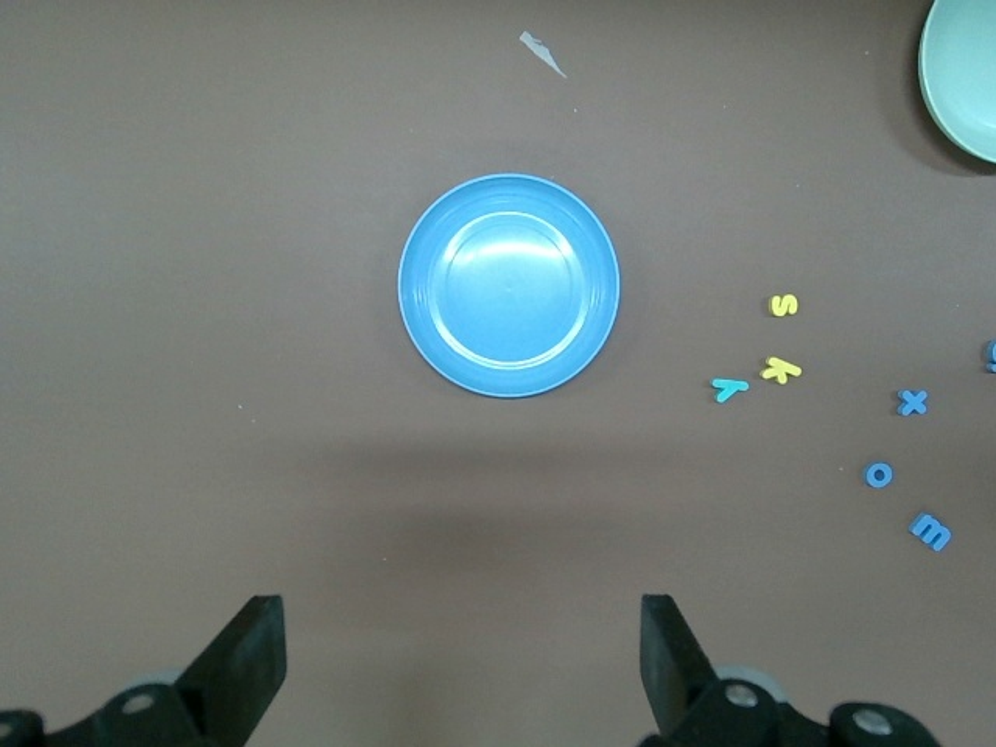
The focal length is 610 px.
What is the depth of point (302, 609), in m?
0.595
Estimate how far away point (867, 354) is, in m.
0.575
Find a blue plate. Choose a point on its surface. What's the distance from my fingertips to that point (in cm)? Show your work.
Where the fingertips would meet: pixel (465, 608), depth ≈ 16.4 cm
Blue plate: pixel (509, 268), depth ≈ 55.2 cm
Ahead = object depth - fingertip depth = 55.2 - 16.4 = 38.8 cm
Right of the fingertips ≈ 1.7 cm
Down from the fingertips ≈ -16.5 cm
Distance = sqrt(ahead^2 + right^2 + down^2) = sqrt(38.8^2 + 1.7^2 + (-16.5)^2) = 42.2 cm
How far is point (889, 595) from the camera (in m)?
0.602
